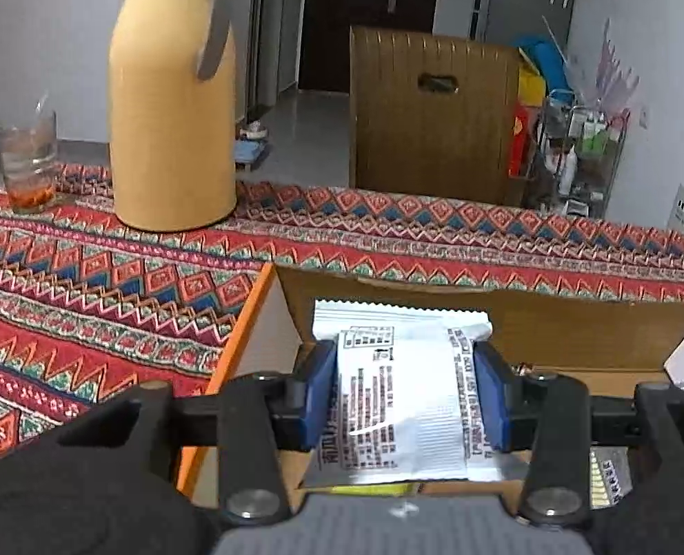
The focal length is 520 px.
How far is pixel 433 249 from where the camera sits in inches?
20.59

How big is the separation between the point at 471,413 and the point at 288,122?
3.726 metres

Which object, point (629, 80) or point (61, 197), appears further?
point (629, 80)

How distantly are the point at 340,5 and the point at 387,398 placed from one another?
482.1 cm

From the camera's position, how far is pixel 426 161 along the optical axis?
1114 millimetres

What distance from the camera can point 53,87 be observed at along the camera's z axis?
2634mm

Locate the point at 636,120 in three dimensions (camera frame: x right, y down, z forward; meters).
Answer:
(1.120, -0.591, 1.674)

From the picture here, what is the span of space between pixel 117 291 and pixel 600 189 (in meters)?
2.032

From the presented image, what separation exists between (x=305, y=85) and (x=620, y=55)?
3.353 m

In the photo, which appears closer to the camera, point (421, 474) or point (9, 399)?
point (421, 474)

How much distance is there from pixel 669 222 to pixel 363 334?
1618 millimetres

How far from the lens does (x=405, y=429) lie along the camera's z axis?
0.408 feet

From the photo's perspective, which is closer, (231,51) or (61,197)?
(231,51)

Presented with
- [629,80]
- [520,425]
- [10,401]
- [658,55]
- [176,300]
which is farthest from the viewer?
[629,80]

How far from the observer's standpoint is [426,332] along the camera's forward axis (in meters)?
0.144

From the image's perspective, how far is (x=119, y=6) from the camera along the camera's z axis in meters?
2.355

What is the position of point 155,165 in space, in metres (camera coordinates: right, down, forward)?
(-0.186, -0.106, 0.478)

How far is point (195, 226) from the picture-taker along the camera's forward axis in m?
0.521

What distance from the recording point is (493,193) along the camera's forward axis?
1.156 m

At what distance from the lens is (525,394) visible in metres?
0.104

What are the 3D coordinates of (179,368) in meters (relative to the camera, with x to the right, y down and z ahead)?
(-0.114, 0.064, 0.346)

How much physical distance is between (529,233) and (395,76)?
0.623m

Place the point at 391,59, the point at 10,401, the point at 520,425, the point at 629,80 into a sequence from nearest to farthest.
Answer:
the point at 520,425, the point at 10,401, the point at 391,59, the point at 629,80
